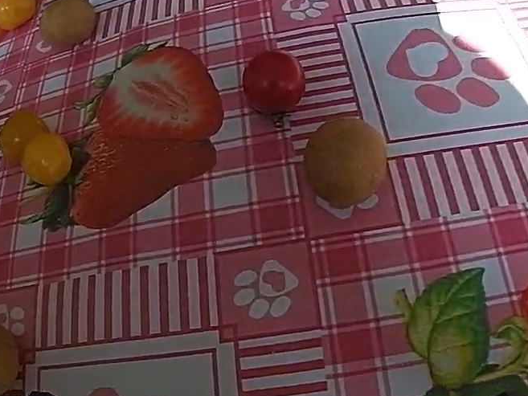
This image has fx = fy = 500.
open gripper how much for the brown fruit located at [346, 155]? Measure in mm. 24 mm
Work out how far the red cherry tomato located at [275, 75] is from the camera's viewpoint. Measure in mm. 158 mm
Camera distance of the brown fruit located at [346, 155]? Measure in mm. 138 mm
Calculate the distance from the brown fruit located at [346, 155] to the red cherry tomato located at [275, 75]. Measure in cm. 4.3 cm
